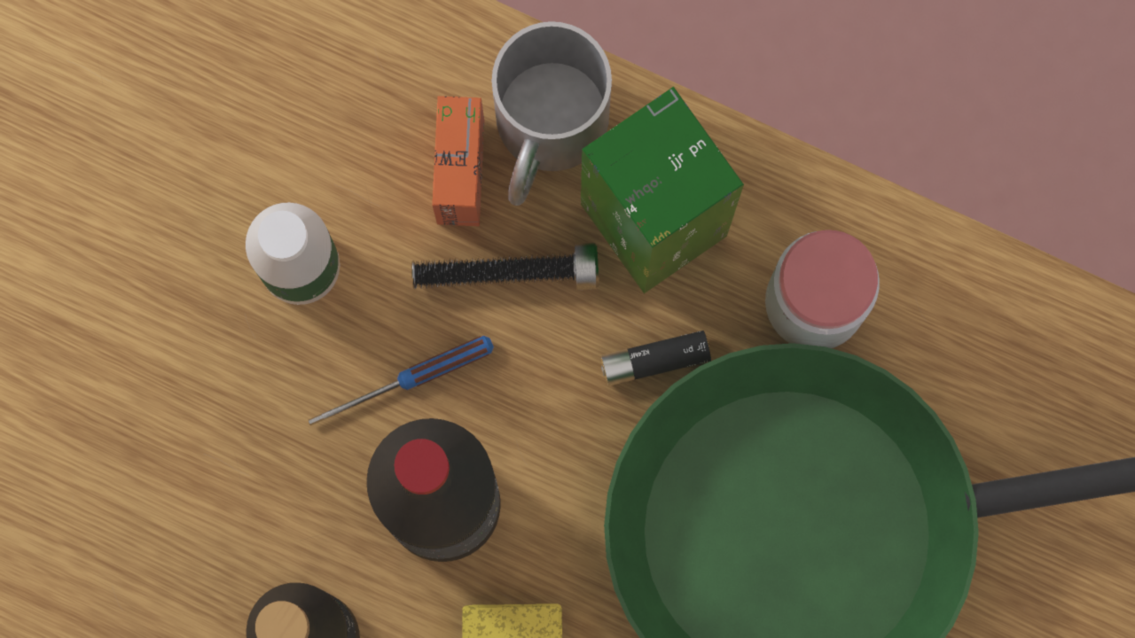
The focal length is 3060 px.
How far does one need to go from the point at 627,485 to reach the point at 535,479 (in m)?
0.068

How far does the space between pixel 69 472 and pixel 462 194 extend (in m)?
0.321

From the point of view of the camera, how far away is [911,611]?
198.8 centimetres

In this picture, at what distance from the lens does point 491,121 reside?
2.039 metres

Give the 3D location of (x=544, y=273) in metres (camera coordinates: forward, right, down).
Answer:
(2.005, -0.015, -0.030)

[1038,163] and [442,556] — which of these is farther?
[1038,163]

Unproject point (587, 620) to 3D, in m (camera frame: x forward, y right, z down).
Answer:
(1.996, 0.013, 0.197)

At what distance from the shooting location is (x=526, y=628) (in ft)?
6.435

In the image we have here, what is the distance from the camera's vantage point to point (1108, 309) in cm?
202.3

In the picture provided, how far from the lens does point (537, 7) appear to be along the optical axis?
9.166 ft

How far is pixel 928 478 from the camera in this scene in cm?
199.4

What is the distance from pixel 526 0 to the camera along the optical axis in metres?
2.795

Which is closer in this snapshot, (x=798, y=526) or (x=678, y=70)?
(x=798, y=526)

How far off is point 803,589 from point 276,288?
0.395m

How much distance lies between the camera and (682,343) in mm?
1999

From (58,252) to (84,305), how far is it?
40 mm

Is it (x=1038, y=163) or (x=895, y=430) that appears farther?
(x=1038, y=163)

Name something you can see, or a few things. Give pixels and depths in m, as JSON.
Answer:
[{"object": "box", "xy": [659, 190], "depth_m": 1.832}, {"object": "battery", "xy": [655, 358], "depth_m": 1.997}]
